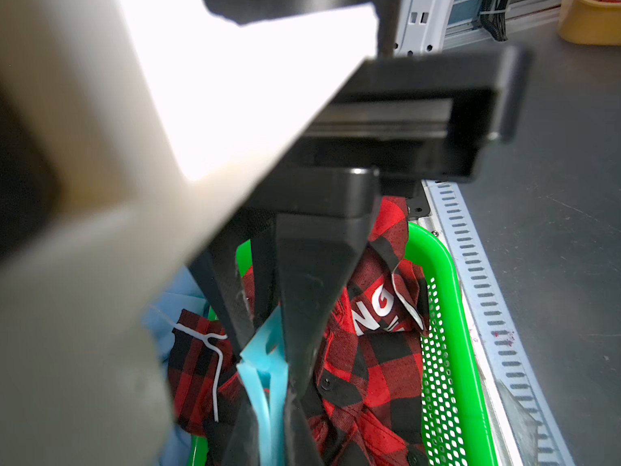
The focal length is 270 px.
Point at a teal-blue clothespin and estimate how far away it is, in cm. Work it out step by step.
Location: (261, 368)
Opposite edges: (246, 390), (287, 385)
Size in the image = √((287 − 246)² + (390 − 385)²) = 41 px
True size ≈ 1.2 cm
Distance = focal length × true size / size in the image = 270 × 1.2 / 41 = 7.9 cm
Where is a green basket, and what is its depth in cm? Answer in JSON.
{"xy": [456, 426], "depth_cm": 23.9}
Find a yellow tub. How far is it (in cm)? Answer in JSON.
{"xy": [591, 22], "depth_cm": 45.3}
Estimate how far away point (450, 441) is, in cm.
23.9
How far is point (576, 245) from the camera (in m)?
0.35
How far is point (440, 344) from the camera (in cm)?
26.9
